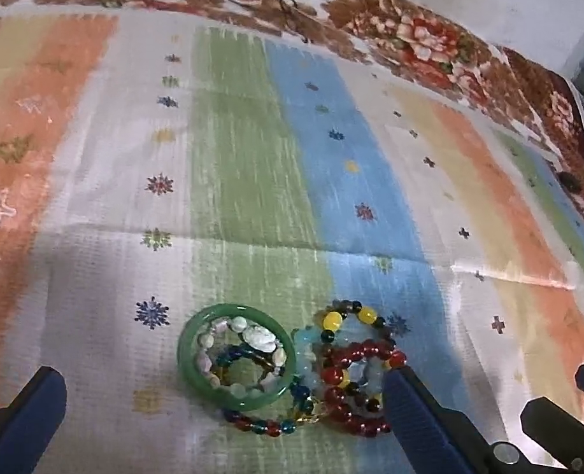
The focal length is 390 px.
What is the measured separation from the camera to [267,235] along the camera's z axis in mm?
313

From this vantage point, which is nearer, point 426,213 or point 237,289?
point 237,289

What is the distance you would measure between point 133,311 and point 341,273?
0.543 ft

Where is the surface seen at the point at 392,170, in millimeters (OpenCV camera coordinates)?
(119, -78, 445)

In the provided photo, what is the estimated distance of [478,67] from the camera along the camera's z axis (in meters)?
0.898

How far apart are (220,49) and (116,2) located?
8.56 inches

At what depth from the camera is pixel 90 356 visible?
0.651 ft

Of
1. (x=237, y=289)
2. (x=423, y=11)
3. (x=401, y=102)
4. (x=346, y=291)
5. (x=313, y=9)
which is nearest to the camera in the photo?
(x=237, y=289)

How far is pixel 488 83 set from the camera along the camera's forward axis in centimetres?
91.2

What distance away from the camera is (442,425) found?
8.2 cm

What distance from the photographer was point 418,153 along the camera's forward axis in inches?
19.92

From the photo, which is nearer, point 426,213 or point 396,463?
point 396,463

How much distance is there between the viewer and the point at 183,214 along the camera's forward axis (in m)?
0.294

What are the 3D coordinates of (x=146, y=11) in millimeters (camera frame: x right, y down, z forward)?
(-213, -364, 514)

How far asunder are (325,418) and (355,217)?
0.191 metres

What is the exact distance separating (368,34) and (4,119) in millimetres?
750

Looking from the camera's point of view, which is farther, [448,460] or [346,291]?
[346,291]

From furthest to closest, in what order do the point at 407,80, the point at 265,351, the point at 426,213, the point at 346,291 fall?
1. the point at 407,80
2. the point at 426,213
3. the point at 346,291
4. the point at 265,351

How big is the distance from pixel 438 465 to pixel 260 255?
0.230 m

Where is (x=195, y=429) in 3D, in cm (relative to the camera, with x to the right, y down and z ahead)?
(-5.2, 11.0, 19.9)

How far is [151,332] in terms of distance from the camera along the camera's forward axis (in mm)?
225

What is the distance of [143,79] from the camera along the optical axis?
39.1 cm

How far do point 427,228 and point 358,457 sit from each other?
25.3 centimetres
